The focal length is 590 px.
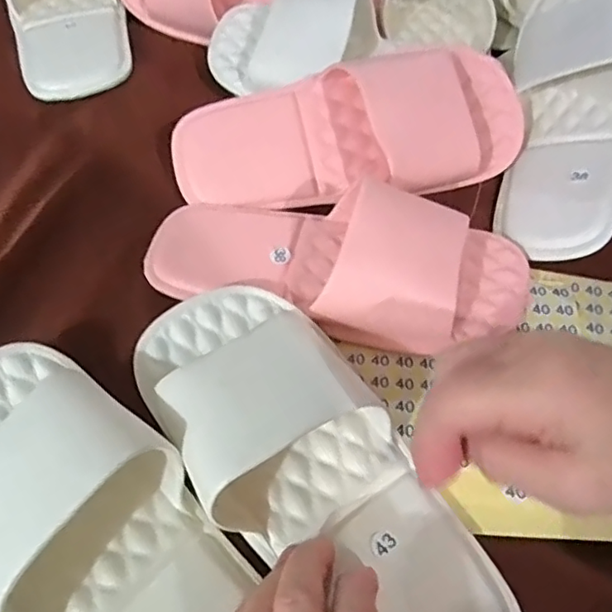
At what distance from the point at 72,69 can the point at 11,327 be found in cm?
24.0

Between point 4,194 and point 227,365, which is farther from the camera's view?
point 4,194

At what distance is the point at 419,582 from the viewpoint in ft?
0.88

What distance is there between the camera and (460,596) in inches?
10.37

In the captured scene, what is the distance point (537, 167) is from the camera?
1.325 ft

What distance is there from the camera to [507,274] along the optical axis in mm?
361

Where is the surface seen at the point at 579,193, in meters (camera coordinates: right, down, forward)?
(0.174, -0.071, 0.371)

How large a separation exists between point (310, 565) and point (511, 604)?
0.328 feet

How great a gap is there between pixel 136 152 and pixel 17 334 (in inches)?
6.17

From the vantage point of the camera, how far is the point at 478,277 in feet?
1.18

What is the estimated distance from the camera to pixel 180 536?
0.28m

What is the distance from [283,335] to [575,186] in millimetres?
217

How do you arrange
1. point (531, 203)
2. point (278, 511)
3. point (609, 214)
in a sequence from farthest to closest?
point (531, 203)
point (609, 214)
point (278, 511)

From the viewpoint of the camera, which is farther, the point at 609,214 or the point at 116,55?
the point at 116,55

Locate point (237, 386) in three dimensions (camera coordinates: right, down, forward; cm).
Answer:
(-3.3, 3.9, 28.8)

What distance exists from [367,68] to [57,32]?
11.70 inches

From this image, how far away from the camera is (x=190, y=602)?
0.868 ft

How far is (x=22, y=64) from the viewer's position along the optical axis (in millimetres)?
491

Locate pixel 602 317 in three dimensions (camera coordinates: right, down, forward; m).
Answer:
(0.182, 0.007, 0.359)

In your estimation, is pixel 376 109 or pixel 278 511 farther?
pixel 376 109

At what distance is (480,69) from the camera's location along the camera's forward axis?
0.41m

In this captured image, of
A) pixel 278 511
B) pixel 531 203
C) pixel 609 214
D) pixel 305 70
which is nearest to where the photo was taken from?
pixel 278 511

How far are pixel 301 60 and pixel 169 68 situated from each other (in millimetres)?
121
